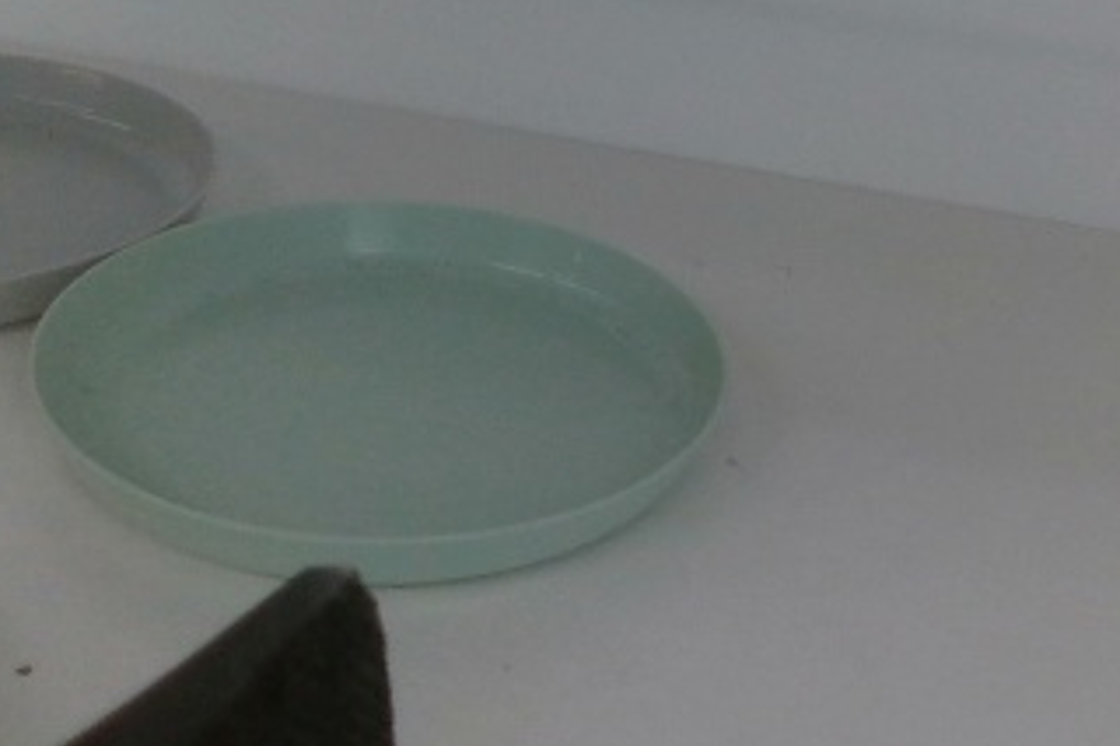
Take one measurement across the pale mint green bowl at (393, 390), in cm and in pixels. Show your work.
True span ≈ 17.9 cm
Edges: (40, 394), (722, 394)
Span in the image = 722 - 40 = 682 px
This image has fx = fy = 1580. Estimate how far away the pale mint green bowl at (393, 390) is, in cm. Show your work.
Depth = focal length * true span / span in the image = 1580 * 17.9 / 682 = 41.5 cm
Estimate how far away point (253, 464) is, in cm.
41.2
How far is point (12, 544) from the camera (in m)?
0.371
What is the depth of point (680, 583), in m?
0.392
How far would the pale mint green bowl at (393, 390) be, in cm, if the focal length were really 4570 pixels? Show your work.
Depth = focal length * true span / span in the image = 4570 * 17.9 / 682 = 119.9 cm
